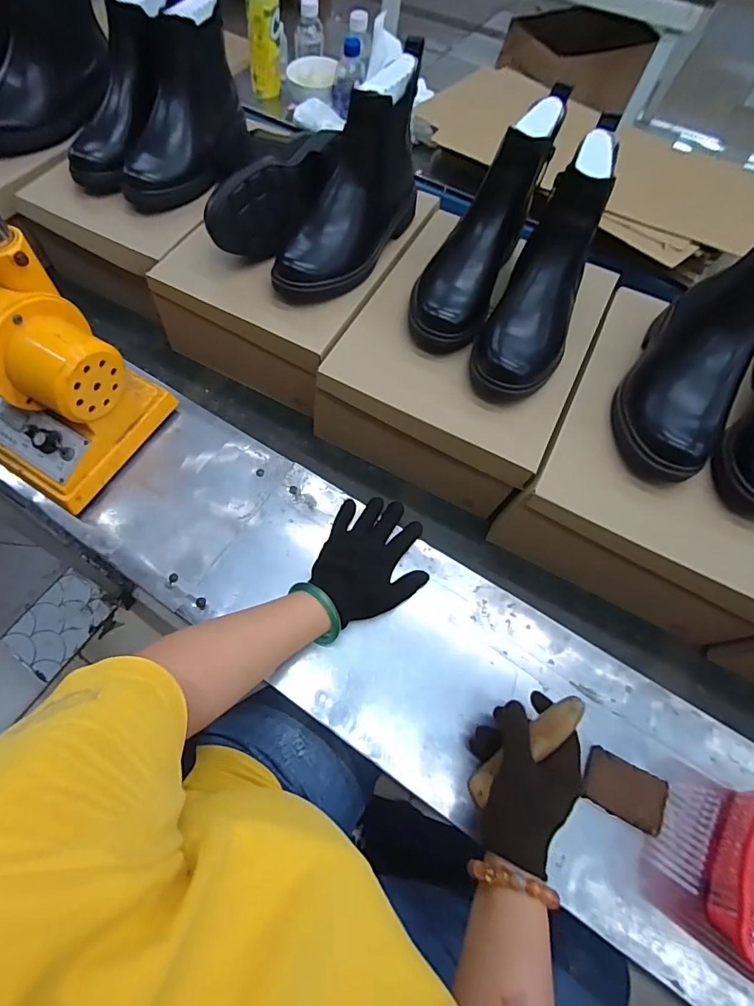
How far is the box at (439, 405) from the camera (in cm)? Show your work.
Edges: (587, 266), (481, 518)
Actual span: about 35.6 cm
Span in the image = sqrt((587 - 481)^2 + (518 - 266)^2) = 273 px
Focal length: about 450 px
Depth = focal length * actual span / span in the image = 450 * 35.6 / 273 = 58.7 cm
